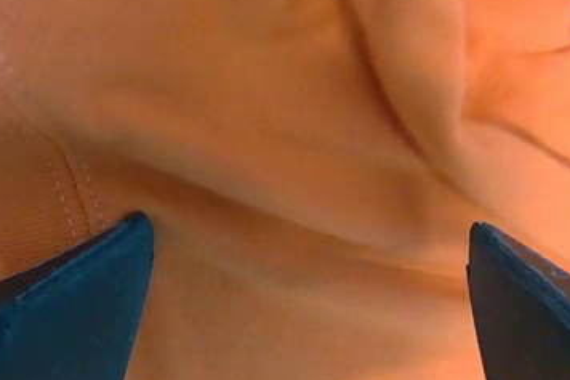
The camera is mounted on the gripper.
Along the tool axis, the orange fabric at (263, 10) sits beyond the tool tip by four centimetres.
With respect to the gripper tips, the lateral displacement of the orange fabric at (263, 10) is one centimetre to the left.
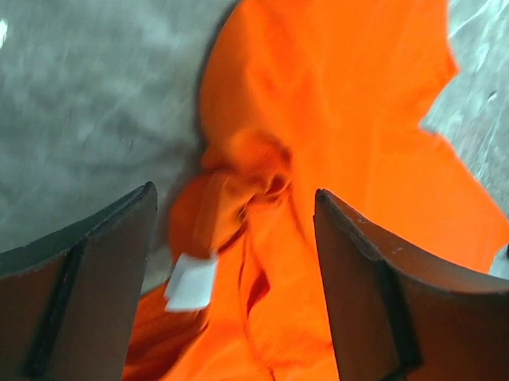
Along the tool axis, the orange fabric at (332, 62) sits beyond the tool tip by eleven centimetres.
With respect to the gripper tips, the lateral displacement of the little white tag at (189, 286) is two centimetres to the left.
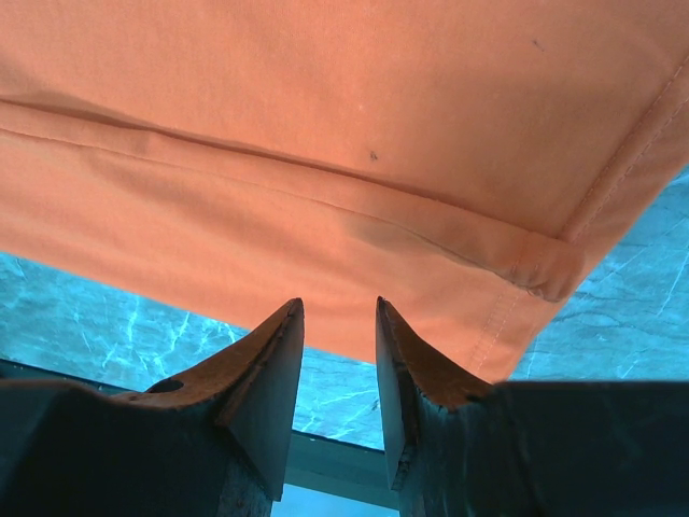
Along the tool axis, the orange fabric at (221, 161) sits beyond the tool tip by five centimetres.
With respect to the gripper tips, the lateral displacement of the orange fabric at (221, 161) is five centimetres to the left.
